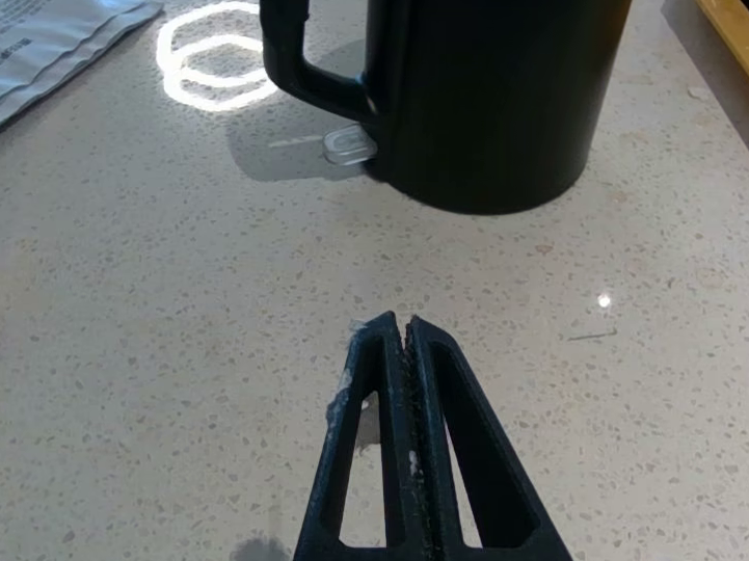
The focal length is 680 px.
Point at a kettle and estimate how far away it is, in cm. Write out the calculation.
Pixel: (475, 95)
Opposite edges: (302, 100), (602, 100)
Apparent size = 602 - 302 = 300 px
Physical size ≈ 15.7 cm
Depth = focal length * physical size / apparent size = 680 * 15.7 / 300 = 35.6 cm
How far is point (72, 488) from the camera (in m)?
0.29
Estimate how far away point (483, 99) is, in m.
0.33
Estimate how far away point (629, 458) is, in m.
0.30
